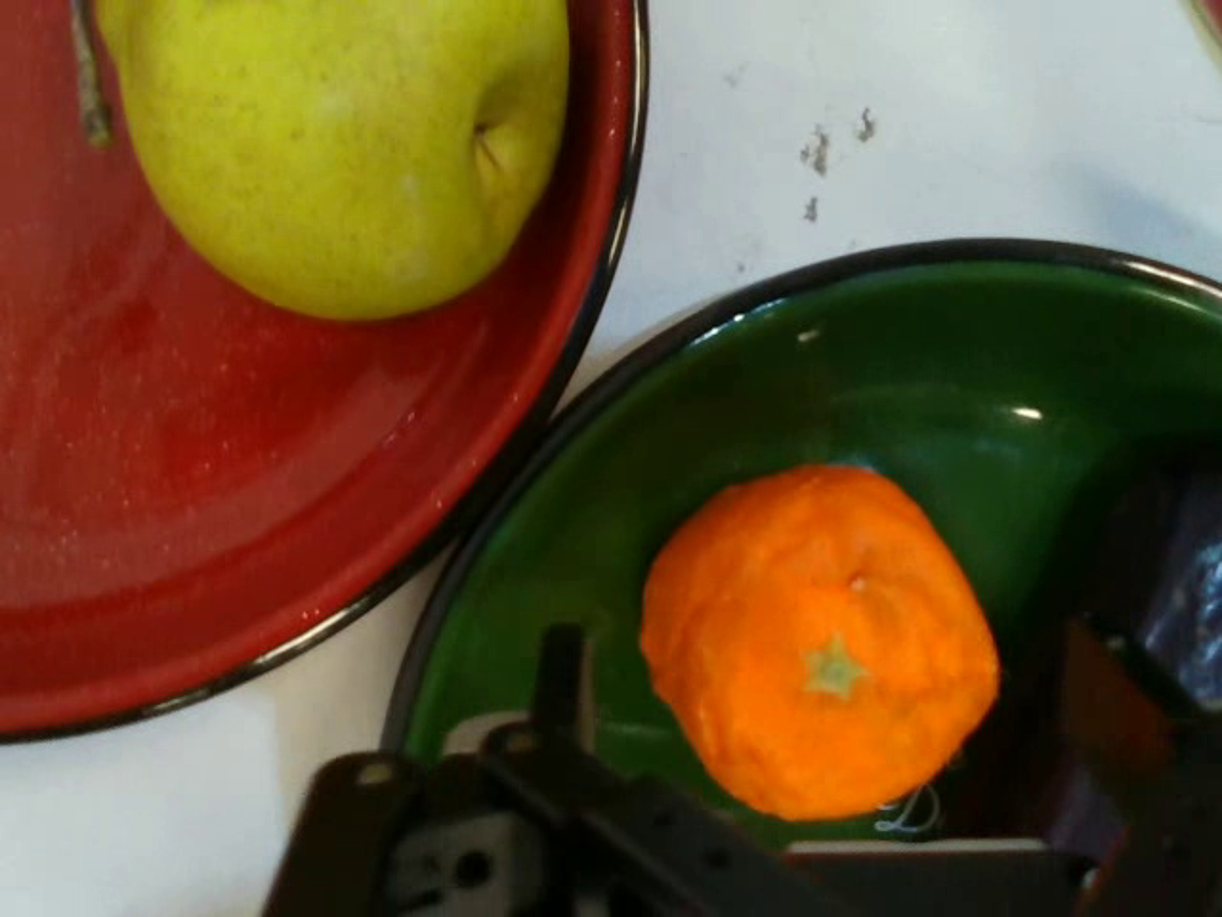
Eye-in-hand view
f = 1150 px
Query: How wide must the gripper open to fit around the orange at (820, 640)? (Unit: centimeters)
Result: 5.7 centimeters
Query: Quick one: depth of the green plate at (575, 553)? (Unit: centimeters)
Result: 22.9 centimeters
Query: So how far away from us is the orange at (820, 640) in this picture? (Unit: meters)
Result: 0.192 meters
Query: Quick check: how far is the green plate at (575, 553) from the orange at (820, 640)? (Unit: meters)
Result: 0.057 meters
